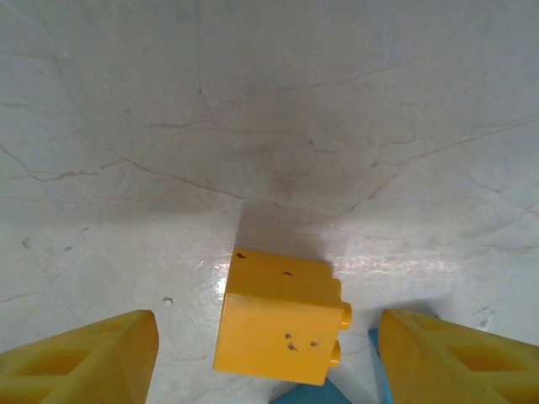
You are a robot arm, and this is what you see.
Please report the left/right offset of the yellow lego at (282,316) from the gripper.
right 0.005 meters
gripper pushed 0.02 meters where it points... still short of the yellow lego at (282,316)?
no
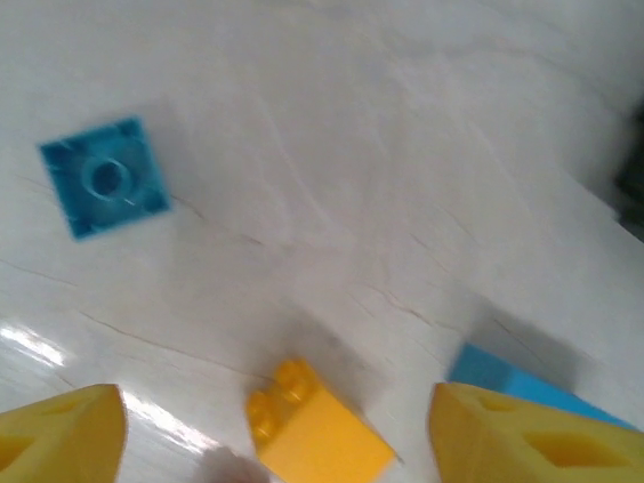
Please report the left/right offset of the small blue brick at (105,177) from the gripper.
left 0.053 meters
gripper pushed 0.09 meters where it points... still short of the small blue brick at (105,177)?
no
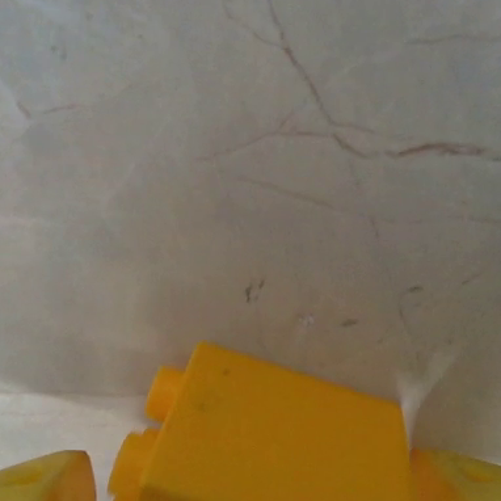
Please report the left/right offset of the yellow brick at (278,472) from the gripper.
right 0.004 meters
